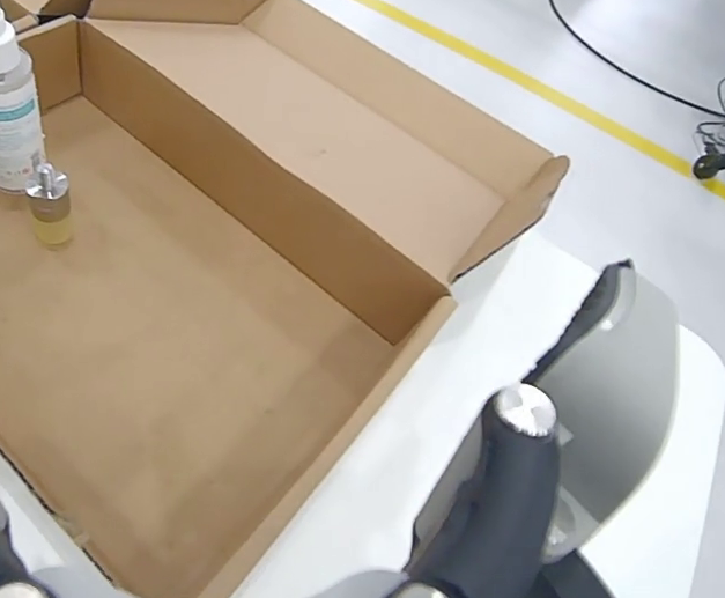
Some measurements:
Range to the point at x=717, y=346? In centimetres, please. 138.5 centimetres.
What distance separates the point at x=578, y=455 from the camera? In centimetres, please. 9.1 centimetres.
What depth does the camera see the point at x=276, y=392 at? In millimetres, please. 333 millimetres.
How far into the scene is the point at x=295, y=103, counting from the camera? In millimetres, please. 432 millimetres.
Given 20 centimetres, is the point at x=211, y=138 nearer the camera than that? No.
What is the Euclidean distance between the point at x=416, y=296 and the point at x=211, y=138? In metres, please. 0.174 metres.
